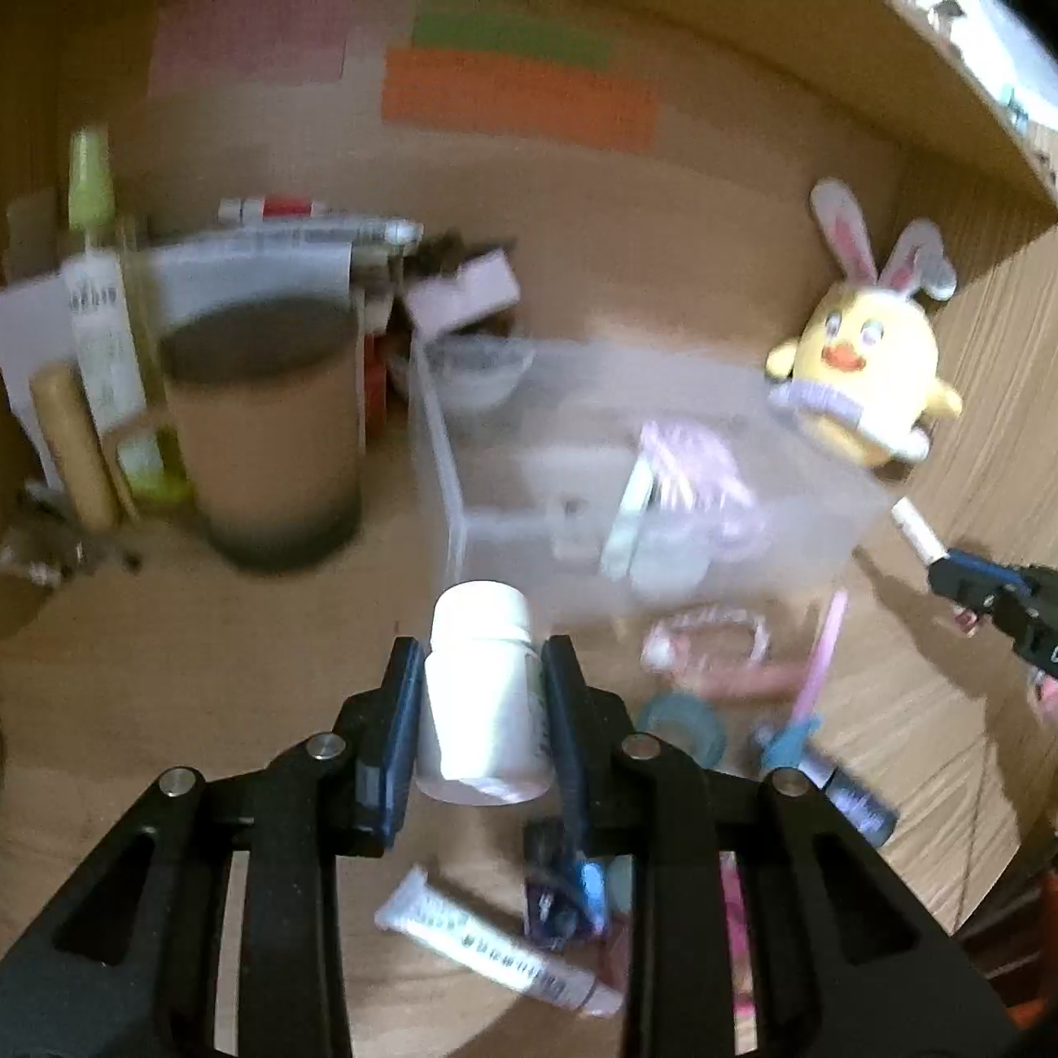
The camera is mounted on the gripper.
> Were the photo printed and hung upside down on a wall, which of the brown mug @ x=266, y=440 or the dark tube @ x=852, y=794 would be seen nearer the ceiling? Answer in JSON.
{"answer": "the dark tube"}
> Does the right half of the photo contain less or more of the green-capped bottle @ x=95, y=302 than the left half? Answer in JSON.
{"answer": "less"}
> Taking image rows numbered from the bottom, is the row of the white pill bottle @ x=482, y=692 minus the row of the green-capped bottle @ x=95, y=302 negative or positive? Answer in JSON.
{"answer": "negative"}
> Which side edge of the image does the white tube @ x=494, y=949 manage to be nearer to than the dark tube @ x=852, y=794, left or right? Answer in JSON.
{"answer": "left"}
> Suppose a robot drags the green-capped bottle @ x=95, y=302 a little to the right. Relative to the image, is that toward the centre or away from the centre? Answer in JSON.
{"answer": "toward the centre"}
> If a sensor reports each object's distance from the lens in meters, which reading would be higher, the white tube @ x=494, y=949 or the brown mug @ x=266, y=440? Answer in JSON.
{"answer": "the brown mug"}
